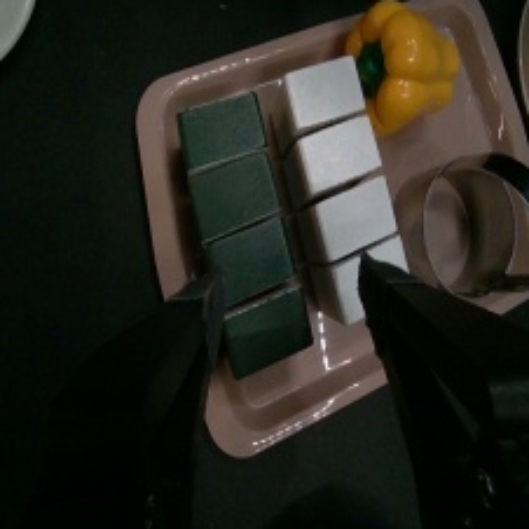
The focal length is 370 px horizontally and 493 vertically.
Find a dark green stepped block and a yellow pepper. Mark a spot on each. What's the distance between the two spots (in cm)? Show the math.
Dark green stepped block: pixel (277, 326), depth ≈ 15.3 cm
Yellow pepper: pixel (408, 69), depth ≈ 15.8 cm
Difference in the image plane ≈ 10.0 cm
Depth difference = 15.8 - 15.3 = 0.5 cm
Straight-line distance = √(difference in the image plane² + depth difference²) = √(10.0² + 0.5²) = 10.0 cm
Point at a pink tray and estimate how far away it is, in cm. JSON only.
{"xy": [246, 415], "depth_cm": 18.2}
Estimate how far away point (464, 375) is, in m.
0.079
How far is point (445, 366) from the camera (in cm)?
8.7
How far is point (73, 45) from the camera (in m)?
0.173
